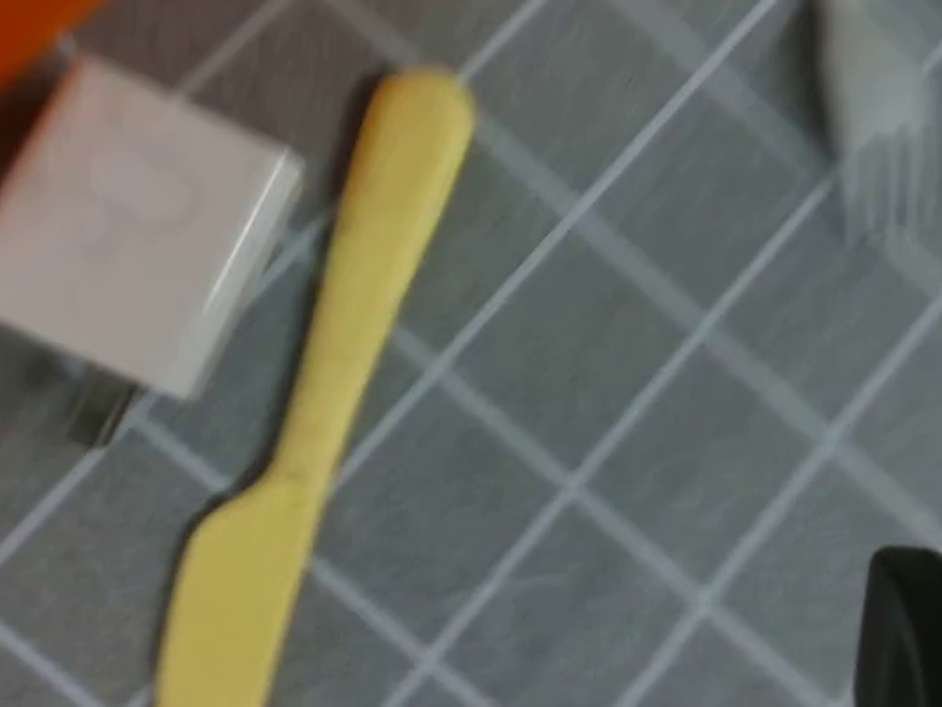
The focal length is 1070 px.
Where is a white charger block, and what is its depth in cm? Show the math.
Position in the image: (124, 244)
Endpoints: (71, 355), (188, 101)
Span in the image = sqrt((188 - 71)^2 + (355 - 101)^2) = 280 px
Real span: about 5.0 cm
Distance = focal length * real span / span in the image = 1070 * 5.0 / 280 = 19.1 cm
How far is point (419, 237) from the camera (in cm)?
24.4
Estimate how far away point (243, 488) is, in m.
0.23
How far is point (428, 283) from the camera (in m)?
0.25
